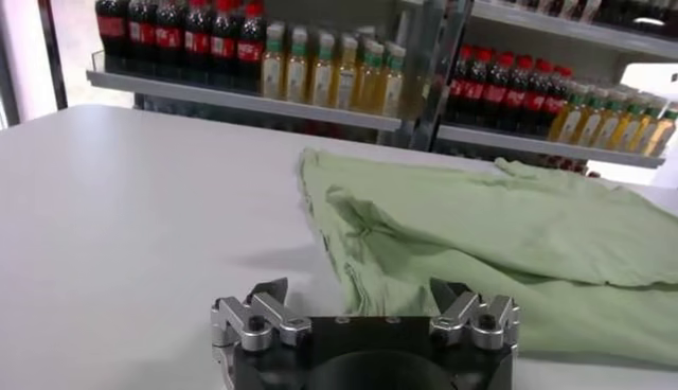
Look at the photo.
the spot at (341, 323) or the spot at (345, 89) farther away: The spot at (345, 89).
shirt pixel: (498, 229)
